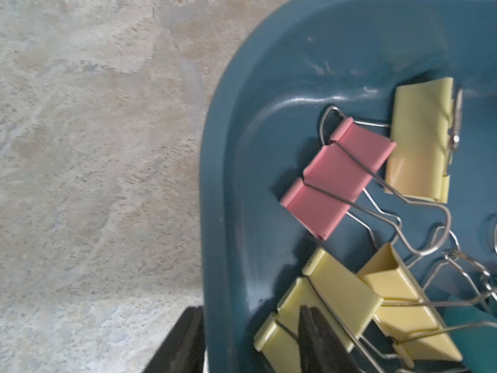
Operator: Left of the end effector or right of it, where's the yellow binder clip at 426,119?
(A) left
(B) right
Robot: (B) right
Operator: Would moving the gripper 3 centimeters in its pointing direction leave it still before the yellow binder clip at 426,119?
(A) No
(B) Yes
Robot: (B) Yes
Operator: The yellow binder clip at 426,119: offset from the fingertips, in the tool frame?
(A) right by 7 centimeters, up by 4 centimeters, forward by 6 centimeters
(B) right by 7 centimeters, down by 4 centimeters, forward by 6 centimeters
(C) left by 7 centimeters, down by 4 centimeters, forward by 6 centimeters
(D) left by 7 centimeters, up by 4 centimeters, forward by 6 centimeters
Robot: (A) right by 7 centimeters, up by 4 centimeters, forward by 6 centimeters
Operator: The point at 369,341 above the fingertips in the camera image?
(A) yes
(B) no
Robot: (B) no
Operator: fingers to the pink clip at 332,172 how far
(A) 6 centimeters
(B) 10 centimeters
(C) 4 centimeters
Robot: (A) 6 centimeters
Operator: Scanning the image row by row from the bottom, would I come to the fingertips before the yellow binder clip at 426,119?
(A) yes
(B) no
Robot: (A) yes
